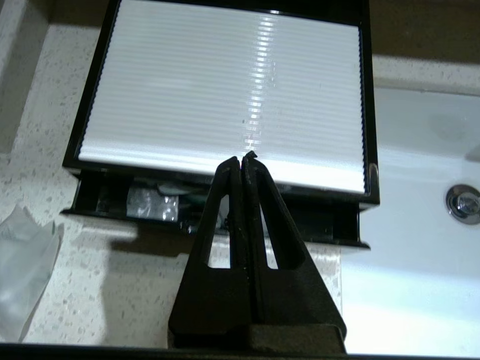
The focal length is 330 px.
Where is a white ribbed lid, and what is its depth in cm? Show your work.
Position in the image: (223, 95)
Opposite edges: (100, 77), (361, 108)
Span in the image = √((361 - 100)² + (108 - 77)²) = 263 px
Physical span ≈ 19.6 cm
Depth = focal length × physical span / span in the image = 330 × 19.6 / 263 = 24.6 cm
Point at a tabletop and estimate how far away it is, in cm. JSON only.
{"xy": [118, 280], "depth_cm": 25.9}
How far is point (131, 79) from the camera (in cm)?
24.3
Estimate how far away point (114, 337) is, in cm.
24.5
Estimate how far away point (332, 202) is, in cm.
22.1
